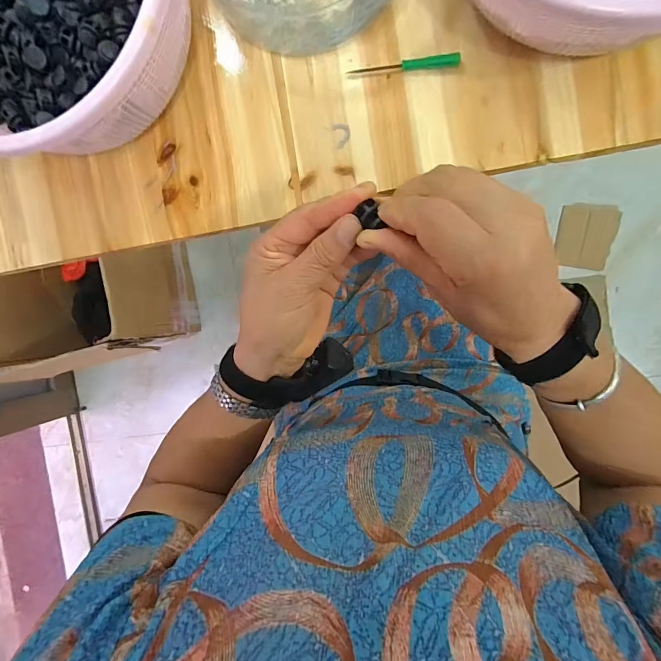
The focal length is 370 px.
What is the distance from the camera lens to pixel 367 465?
0.255 m

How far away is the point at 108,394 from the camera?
1.318m

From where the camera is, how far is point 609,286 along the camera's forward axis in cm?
105.2

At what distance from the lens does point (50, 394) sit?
4.046 ft

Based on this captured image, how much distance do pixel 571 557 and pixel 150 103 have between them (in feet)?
1.485

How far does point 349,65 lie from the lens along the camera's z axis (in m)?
0.341

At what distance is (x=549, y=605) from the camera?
173 millimetres

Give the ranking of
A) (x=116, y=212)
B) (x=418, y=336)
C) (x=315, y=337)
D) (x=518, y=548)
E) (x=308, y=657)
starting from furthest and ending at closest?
(x=418, y=336)
(x=116, y=212)
(x=315, y=337)
(x=518, y=548)
(x=308, y=657)

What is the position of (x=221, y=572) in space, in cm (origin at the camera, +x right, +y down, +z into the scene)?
(-5.9, 13.2, 20.1)

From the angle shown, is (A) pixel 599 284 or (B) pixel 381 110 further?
(A) pixel 599 284

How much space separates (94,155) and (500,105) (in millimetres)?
400

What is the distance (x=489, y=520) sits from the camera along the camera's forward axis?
211 mm

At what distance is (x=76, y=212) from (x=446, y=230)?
405 mm

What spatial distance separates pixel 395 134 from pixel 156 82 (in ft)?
0.682

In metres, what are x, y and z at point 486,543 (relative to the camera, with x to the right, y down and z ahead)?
(0.085, 0.116, 0.199)

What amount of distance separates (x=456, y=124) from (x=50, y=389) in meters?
1.406

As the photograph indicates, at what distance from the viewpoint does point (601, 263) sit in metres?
1.040

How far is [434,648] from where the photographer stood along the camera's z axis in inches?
6.12

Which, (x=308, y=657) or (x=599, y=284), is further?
(x=599, y=284)

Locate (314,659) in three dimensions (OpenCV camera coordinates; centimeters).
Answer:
(-0.7, 13.9, 15.5)

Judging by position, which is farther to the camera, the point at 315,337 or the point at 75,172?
the point at 75,172

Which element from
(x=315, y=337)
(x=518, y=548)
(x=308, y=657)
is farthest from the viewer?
(x=315, y=337)

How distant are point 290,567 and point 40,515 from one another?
65.36 inches
